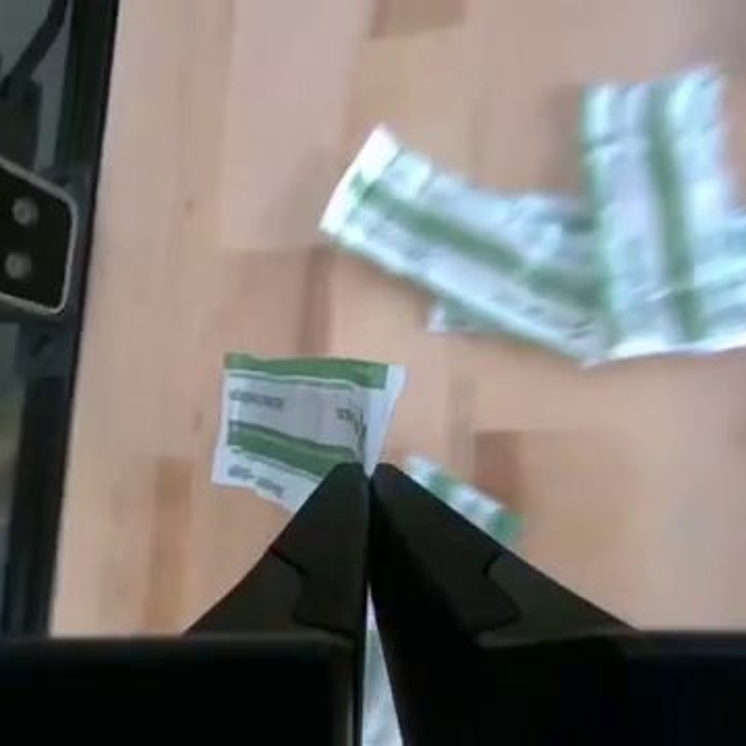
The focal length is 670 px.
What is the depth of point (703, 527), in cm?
16.7
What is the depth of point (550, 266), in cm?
18.5
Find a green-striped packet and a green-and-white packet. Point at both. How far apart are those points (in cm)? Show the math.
Green-striped packet: at (436, 228), depth: about 19.4 cm
Green-and-white packet: at (684, 247), depth: about 17.5 cm
Gap in the image plane: about 6.2 cm
Depth gap = 19.4 - 17.5 = 1.9 cm
Distance = sqrt(gap in the image plane^2 + depth gap^2) = sqrt(6.2^2 + 1.9^2) = 6.5 cm
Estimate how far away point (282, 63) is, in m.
0.230
